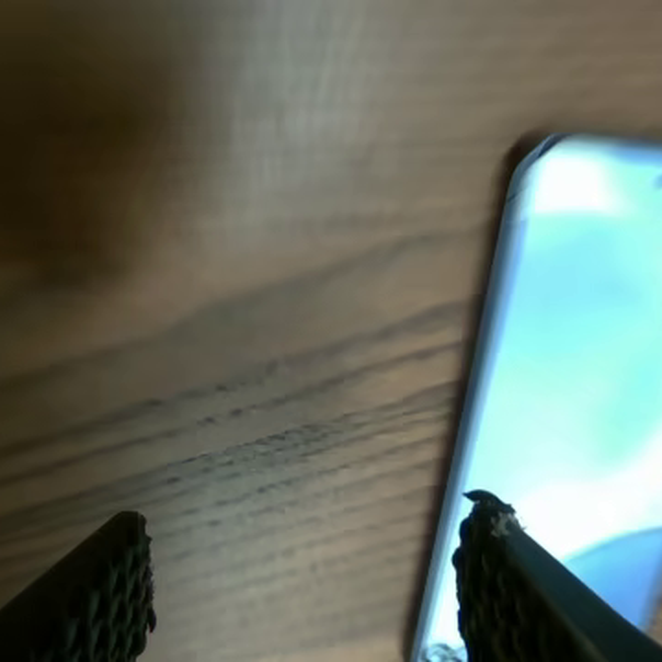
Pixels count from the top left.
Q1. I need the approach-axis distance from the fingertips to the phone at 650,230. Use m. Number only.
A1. 0.066

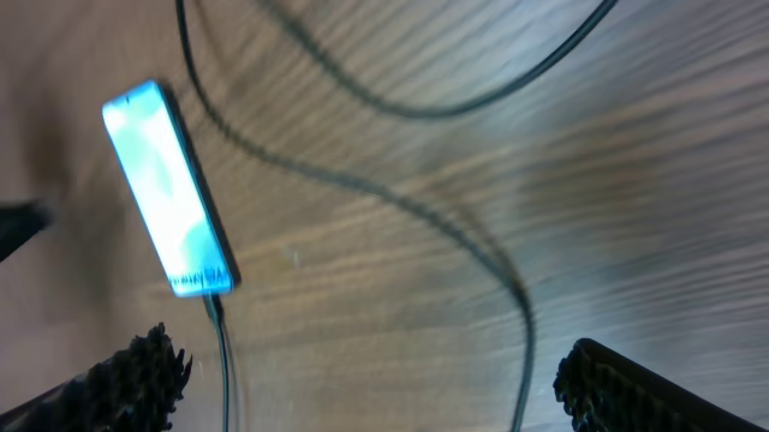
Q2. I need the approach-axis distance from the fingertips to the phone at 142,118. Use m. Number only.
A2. 0.208

